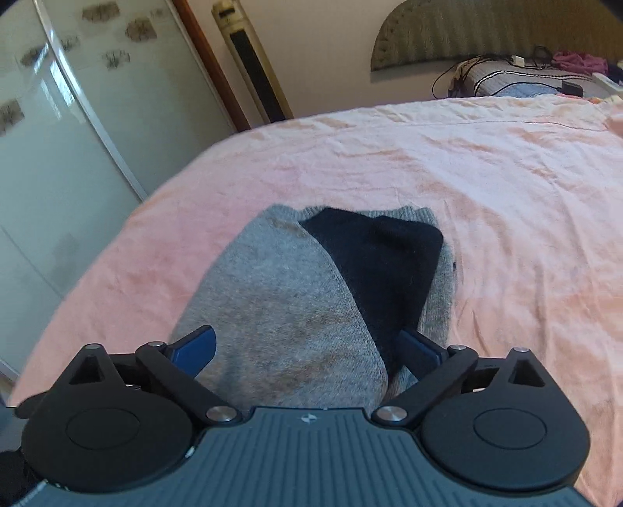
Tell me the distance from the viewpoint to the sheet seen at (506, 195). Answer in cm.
Depth: 23.7 cm.
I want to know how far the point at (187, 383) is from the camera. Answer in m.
Around 0.068 m.
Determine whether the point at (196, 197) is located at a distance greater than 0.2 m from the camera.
yep
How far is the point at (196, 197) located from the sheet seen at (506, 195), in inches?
The distance is about 19.4 in.
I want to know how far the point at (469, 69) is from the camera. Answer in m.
Around 0.750 m.
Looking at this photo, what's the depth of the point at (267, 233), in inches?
10.1 in or so.
